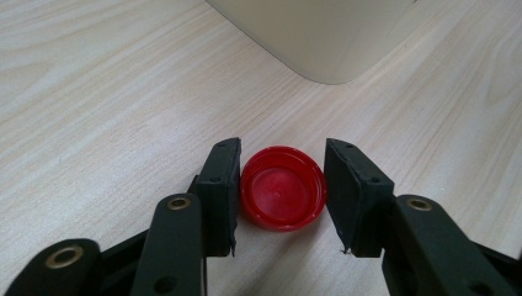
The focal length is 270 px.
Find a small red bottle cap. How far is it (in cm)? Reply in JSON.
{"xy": [283, 183], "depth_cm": 9.1}
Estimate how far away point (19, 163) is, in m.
0.11
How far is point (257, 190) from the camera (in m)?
0.09
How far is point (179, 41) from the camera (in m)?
0.15
